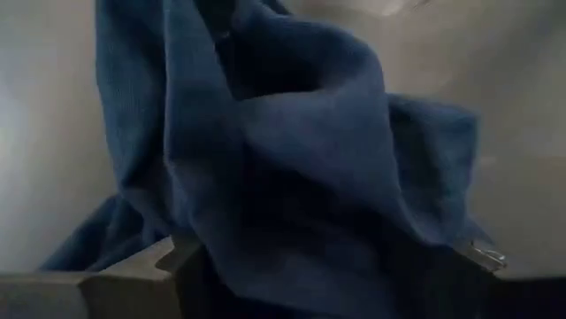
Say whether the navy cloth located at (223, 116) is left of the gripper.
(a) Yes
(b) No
a
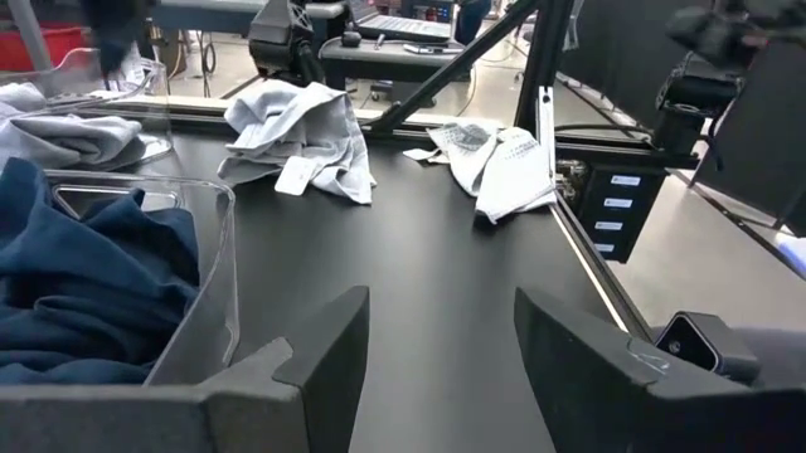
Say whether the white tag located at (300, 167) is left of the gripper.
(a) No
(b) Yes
b
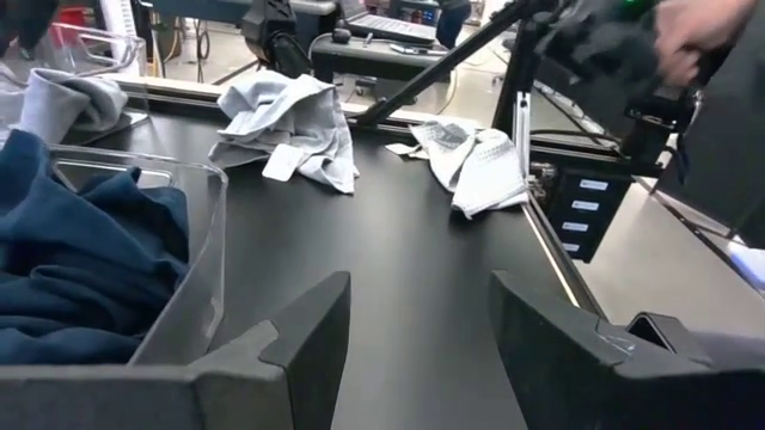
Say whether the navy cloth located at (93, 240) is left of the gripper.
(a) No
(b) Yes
b
